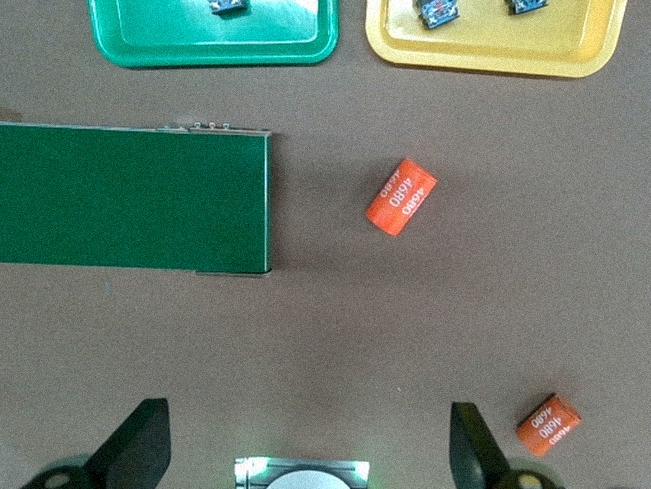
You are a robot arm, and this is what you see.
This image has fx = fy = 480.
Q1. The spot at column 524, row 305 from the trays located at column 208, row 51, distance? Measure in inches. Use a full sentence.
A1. From the spot at column 524, row 305 to the trays located at column 208, row 51 it is 19.3 in.

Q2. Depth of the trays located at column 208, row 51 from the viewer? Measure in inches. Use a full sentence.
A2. The trays located at column 208, row 51 sit 20.2 in from the camera.

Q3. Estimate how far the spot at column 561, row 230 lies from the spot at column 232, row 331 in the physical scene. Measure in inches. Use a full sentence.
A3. A string stretched from the spot at column 232, row 331 to the spot at column 561, row 230 would measure 17.3 in.

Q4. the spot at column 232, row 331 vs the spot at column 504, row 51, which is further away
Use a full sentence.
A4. Between the spot at column 232, row 331 and the spot at column 504, row 51, the greater distance from the camera belongs to the spot at column 232, row 331.

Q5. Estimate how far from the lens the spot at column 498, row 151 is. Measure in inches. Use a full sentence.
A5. From where the picture was taken, the spot at column 498, row 151 is about 21.7 in away.

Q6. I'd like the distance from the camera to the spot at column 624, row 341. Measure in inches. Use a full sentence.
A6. Seen from the camera, the spot at column 624, row 341 lies at a depth of 24.8 in.

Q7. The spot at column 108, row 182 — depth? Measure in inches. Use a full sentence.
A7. The spot at column 108, row 182 lies at roughly 19.8 in from the camera.

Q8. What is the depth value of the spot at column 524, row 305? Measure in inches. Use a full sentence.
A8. As far as I can tell, the spot at column 524, row 305 is 24.3 in from the camera.

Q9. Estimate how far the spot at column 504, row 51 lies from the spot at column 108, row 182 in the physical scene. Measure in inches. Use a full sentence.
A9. The actual distance between the spot at column 108, row 182 and the spot at column 504, row 51 is close to 17.5 in.

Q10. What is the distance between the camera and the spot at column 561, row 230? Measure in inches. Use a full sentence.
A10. The distance from the camera to the spot at column 561, row 230 is 22.9 in.

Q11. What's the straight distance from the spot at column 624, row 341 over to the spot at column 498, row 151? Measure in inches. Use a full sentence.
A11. Measured in 3D, the distance from the spot at column 624, row 341 to the spot at column 498, row 151 is 12.8 in.

